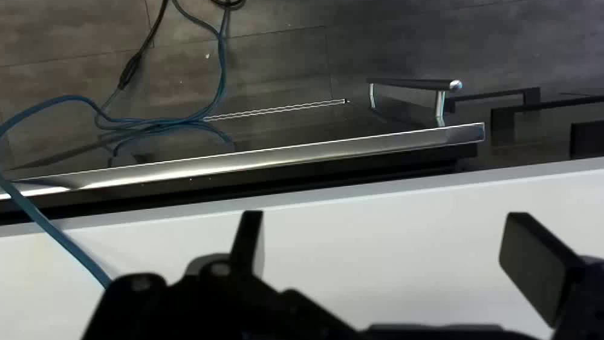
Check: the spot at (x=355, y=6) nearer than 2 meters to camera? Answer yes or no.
yes

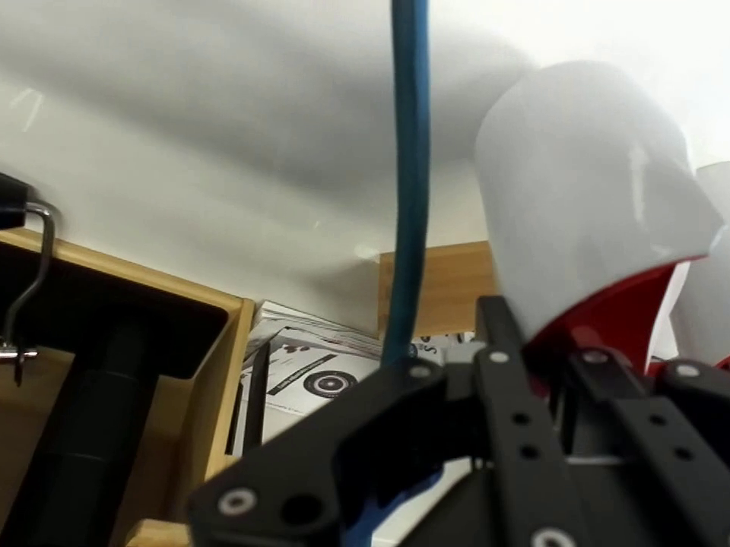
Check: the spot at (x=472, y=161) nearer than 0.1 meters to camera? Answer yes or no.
no

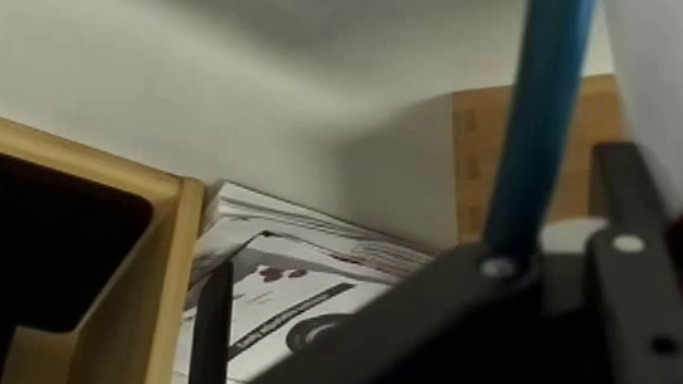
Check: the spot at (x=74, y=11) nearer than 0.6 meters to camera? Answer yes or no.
yes

